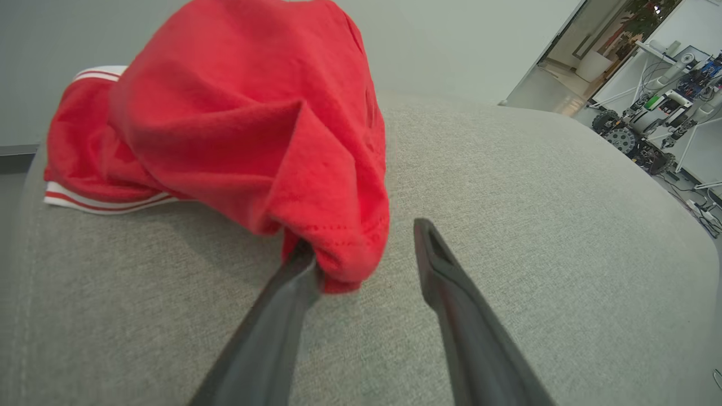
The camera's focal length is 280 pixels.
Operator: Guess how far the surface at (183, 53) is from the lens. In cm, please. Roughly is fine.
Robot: Around 12 cm
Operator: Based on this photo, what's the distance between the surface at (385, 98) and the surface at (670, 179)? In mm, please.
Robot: Around 2778 mm
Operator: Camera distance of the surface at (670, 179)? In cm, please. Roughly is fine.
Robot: Around 195 cm
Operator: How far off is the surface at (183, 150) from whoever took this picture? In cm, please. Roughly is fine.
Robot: Around 11 cm
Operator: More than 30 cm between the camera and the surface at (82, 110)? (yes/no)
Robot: No
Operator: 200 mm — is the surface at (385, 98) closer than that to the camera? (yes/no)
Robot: No
